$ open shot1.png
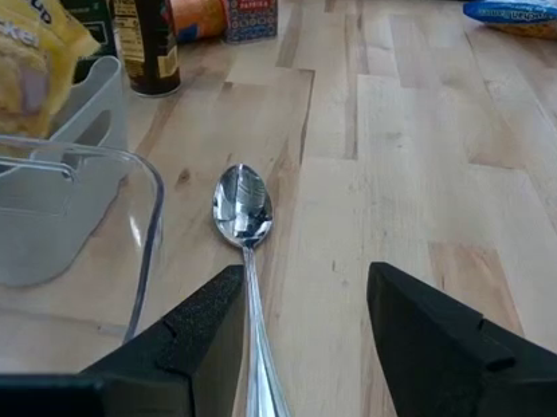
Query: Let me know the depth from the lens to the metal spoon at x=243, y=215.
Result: 10.6 inches
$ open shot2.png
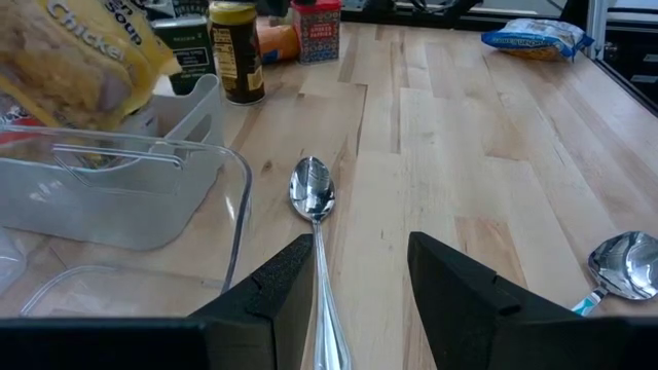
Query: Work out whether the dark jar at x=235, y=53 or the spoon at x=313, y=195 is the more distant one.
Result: the dark jar
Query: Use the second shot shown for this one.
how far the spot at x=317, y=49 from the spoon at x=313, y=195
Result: 12.1 inches
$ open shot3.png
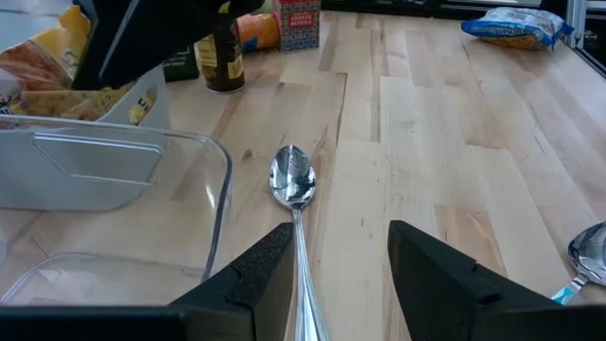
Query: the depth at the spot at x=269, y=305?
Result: 2.8 inches
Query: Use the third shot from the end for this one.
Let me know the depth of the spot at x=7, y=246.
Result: 9.0 inches
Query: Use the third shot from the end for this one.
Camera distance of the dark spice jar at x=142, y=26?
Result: 14.3 inches
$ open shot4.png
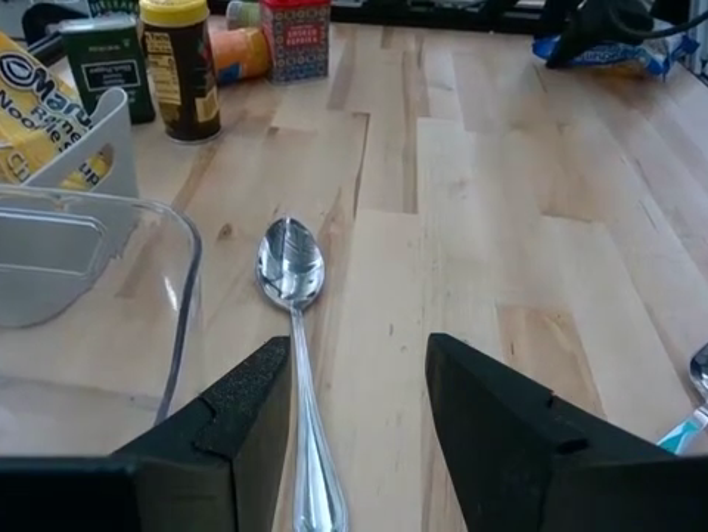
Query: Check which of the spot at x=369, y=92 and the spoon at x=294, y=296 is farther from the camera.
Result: the spot at x=369, y=92
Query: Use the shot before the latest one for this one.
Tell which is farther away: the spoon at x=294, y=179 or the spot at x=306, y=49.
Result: the spot at x=306, y=49
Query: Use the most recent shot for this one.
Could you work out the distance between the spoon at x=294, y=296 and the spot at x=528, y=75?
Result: 16.9 inches
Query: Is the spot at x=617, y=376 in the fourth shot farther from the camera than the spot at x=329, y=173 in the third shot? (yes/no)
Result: no
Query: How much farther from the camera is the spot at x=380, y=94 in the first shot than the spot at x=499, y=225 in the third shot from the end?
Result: 6.0 inches
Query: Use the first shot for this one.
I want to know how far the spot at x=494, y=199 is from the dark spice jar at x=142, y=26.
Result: 12.3 inches
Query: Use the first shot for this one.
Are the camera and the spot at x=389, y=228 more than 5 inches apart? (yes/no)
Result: yes
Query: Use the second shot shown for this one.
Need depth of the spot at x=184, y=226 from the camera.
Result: 10.3 inches
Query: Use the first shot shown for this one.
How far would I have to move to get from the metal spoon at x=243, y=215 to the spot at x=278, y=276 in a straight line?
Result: 1.8 inches
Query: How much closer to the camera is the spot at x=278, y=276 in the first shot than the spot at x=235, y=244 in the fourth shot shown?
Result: 2.0 inches
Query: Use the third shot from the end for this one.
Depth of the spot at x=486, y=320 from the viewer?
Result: 2.4 inches
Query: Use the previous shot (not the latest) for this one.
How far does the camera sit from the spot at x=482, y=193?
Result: 11.1 inches
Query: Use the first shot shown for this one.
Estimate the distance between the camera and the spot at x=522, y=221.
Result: 11.7 inches
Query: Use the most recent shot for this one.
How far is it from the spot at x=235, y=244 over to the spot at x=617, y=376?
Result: 9.0 inches
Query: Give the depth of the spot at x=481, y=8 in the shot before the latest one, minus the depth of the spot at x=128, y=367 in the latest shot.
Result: 15.5 inches
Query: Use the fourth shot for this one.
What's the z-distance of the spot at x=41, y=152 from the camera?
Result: 9.1 inches
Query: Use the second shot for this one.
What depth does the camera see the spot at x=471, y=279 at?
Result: 2.8 inches
